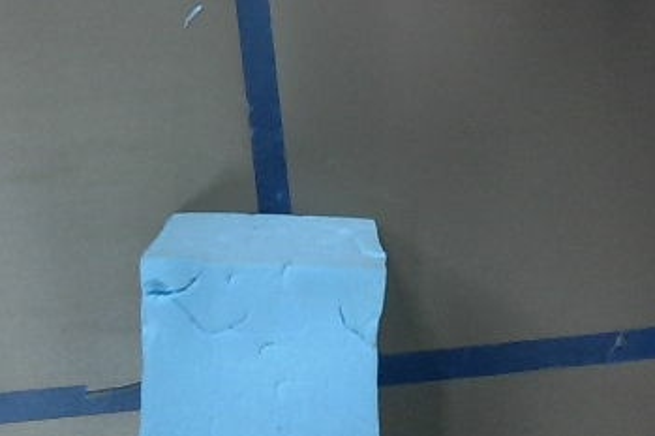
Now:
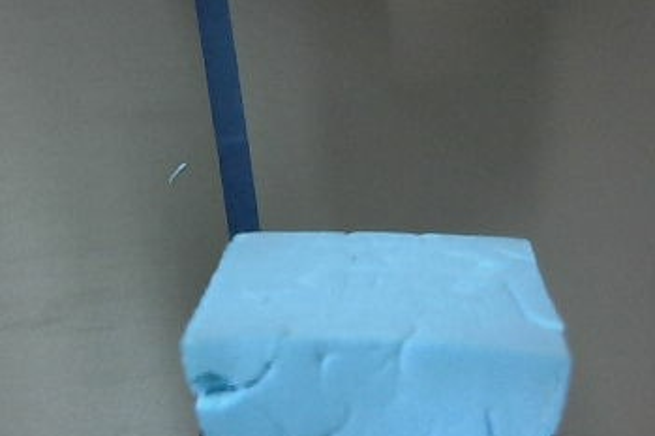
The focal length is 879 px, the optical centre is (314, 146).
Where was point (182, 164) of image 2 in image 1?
[198, 6]
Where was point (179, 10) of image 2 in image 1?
out of view
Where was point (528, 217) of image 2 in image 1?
[551, 72]
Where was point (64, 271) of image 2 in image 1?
[72, 119]
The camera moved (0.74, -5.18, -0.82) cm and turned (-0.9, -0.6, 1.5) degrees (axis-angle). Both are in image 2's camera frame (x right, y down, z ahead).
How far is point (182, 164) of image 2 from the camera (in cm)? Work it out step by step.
Match in image 1: (198, 6)
Lens distortion: small
Corrected for the turn = (198, 6) rotated by (0.9, 0.6, -1.5) degrees = (203, -5)
Shift in y = -5 - 164 = -169 px
Pixels from centre = -5 - 146 = -151 px
Depth = (focal length * move down - pixels from centre * move ahead) / shift = (879 * (-5.18) - (-151) * (-0.82)) / (-169) = (-4553.22 - 123.82) / (-169) = -4677.04 / (-169) = 27.7 cm
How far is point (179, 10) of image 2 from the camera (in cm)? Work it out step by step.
Match in image 1: out of view, so can't triangulate
Estimated depth: about 26.5 cm
